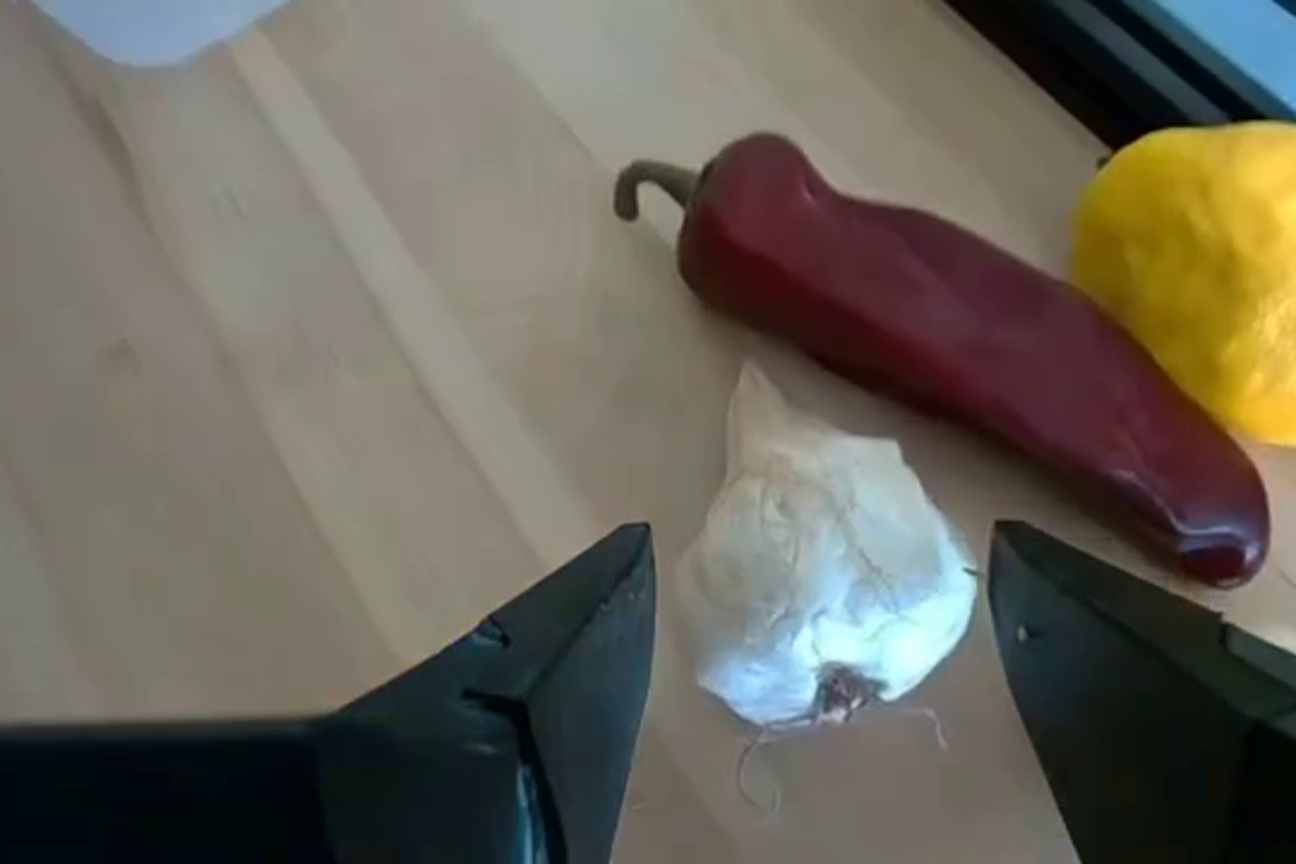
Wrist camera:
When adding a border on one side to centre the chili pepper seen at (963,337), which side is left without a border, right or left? Left.
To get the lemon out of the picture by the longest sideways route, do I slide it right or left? Left.
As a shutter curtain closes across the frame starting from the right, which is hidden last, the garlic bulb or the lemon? The garlic bulb.
